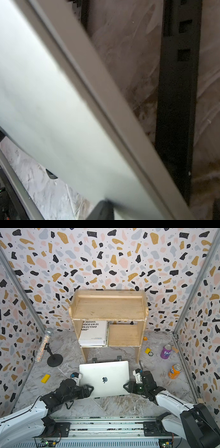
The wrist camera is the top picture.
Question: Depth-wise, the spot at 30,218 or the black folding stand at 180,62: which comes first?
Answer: The black folding stand at 180,62

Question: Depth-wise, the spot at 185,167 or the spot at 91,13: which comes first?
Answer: The spot at 185,167

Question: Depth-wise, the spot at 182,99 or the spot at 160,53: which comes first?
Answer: The spot at 182,99

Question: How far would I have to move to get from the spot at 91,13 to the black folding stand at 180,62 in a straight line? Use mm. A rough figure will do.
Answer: 137mm

